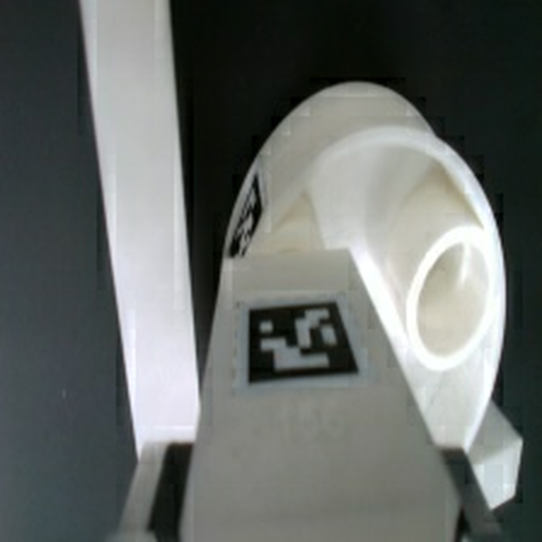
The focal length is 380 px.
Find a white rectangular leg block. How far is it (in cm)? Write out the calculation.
Pixel: (129, 47)
Edges: (107, 226), (181, 217)
Span in pixels = sqrt((181 - 107)**2 + (226 - 217)**2) = 75 px
Physical span ~ 1.9 cm
Depth = focal length * physical span / span in pixels = 380 * 1.9 / 75 = 9.6 cm
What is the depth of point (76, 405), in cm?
14.3
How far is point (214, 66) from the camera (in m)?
0.130
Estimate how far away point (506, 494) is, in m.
0.191
